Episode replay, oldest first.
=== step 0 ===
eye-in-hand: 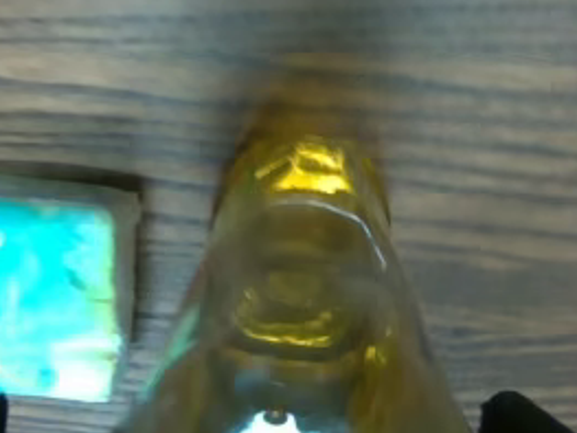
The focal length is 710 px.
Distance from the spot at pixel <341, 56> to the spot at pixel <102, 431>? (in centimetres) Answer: Roughly 12.9 cm.
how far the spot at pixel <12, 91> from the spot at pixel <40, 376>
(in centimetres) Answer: Straight line: 7.4 cm.
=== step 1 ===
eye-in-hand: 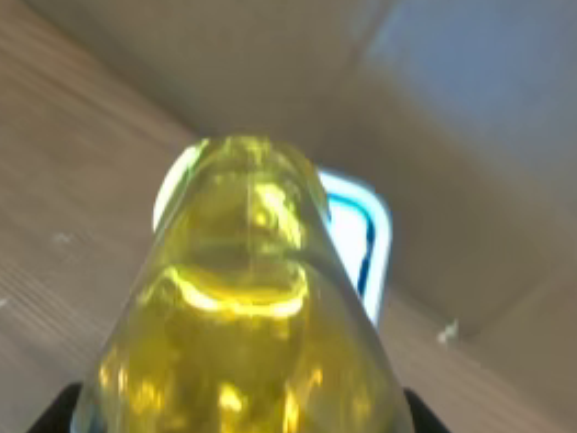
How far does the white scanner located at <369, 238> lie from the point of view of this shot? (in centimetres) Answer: Around 34.2 cm.
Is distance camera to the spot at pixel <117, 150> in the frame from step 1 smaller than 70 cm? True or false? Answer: True.
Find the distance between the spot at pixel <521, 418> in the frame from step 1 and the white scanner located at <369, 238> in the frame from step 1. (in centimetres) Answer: Approximately 15.9 cm.
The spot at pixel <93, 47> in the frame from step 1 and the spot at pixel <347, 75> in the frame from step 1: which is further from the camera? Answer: The spot at pixel <93, 47> in the frame from step 1.
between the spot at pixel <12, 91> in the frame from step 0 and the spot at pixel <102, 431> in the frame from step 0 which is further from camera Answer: It's the spot at pixel <102, 431> in the frame from step 0.
